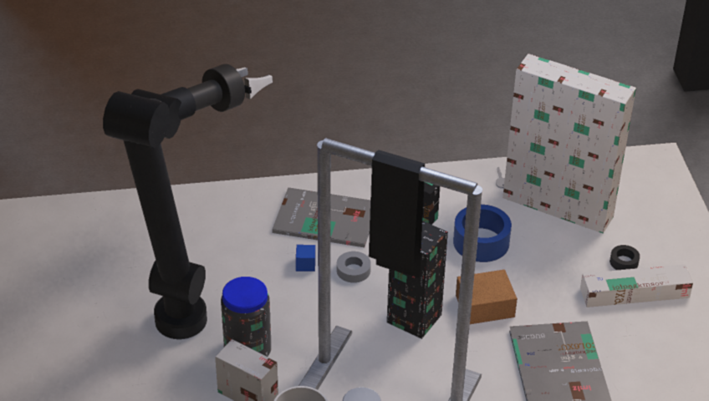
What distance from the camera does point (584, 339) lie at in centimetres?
251.4

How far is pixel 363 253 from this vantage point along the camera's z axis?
8.703 feet

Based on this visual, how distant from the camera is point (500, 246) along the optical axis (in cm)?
265.3

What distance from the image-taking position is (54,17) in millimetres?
4281

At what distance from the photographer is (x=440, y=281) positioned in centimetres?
249.5

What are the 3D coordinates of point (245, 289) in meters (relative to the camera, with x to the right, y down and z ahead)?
(-0.177, 0.145, 2.412)

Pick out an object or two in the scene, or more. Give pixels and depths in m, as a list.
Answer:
- box (491, 296): 2.536 m

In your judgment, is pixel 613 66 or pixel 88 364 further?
pixel 613 66

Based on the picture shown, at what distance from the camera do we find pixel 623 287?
8.429ft

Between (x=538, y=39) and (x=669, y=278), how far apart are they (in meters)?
1.75

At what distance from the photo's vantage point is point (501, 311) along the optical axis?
8.355 feet

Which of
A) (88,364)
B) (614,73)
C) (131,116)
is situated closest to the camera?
(131,116)

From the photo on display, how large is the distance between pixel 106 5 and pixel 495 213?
6.537 ft

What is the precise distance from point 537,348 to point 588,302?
146 mm

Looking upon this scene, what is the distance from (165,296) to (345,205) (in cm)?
43.6

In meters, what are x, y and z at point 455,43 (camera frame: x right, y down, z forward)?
(0.286, -0.447, 4.211)

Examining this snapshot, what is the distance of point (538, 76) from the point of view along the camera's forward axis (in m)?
2.58

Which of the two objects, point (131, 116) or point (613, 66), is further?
point (613, 66)
